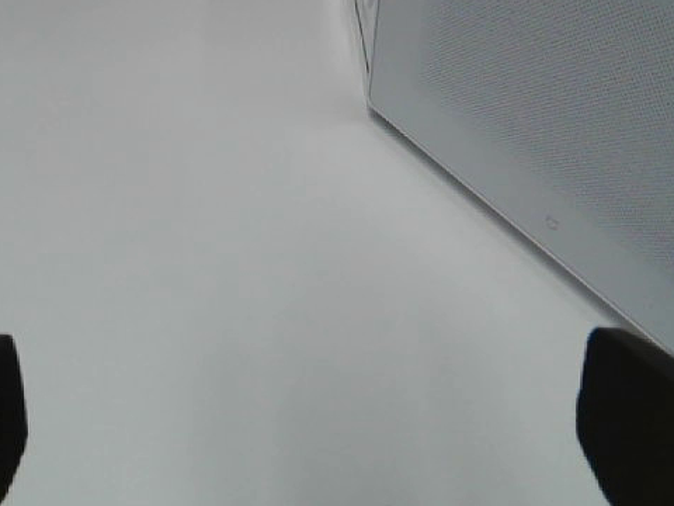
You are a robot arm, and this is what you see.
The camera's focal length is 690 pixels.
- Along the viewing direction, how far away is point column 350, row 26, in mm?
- 598 mm.
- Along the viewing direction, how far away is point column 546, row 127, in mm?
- 390 mm.
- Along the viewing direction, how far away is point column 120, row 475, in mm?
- 349 mm.
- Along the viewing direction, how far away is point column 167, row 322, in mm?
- 405 mm.
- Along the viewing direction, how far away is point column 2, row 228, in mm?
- 445 mm.
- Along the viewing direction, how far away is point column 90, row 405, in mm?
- 371 mm.
